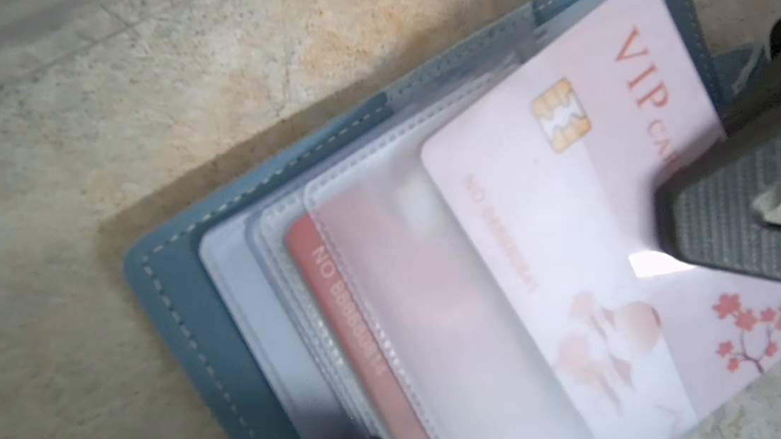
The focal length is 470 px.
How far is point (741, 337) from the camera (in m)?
0.105
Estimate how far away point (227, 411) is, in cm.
8.6
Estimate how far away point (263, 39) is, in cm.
9.4
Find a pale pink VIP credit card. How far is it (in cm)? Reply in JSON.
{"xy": [656, 333], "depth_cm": 9.9}
